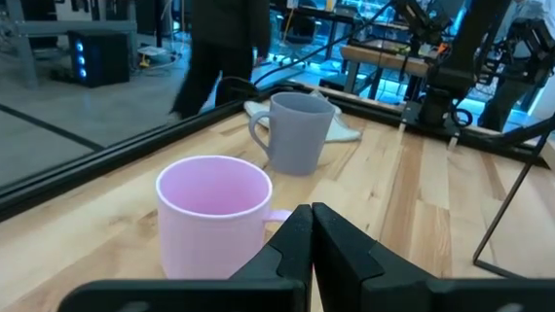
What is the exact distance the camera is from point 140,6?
12.307 feet

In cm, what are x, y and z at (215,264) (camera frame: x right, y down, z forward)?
(-4.4, 7.8, 22.4)

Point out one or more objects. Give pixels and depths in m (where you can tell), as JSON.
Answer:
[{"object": "blue-grey mug", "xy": [297, 130], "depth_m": 0.408}, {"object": "pink mug", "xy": [214, 213]}]

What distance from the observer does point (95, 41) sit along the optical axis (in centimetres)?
280.5

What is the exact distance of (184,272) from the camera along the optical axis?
23.2 cm

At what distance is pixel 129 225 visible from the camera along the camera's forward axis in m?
0.313

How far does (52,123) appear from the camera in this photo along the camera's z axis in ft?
7.293

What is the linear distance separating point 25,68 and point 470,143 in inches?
128.93

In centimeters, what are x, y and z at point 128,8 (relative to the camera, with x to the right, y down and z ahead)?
(-150.1, -148.5, 318.8)

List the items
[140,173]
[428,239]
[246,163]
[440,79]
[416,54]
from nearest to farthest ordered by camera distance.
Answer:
[246,163], [428,239], [140,173], [440,79], [416,54]

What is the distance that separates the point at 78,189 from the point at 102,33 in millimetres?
3079

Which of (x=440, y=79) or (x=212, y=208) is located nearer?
(x=212, y=208)

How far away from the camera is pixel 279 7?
3.568 meters

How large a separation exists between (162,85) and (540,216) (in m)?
3.355

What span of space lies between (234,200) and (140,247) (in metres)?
0.100

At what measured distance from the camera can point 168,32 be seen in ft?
14.713

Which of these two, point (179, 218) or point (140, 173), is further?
point (140, 173)

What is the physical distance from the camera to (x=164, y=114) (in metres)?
2.644
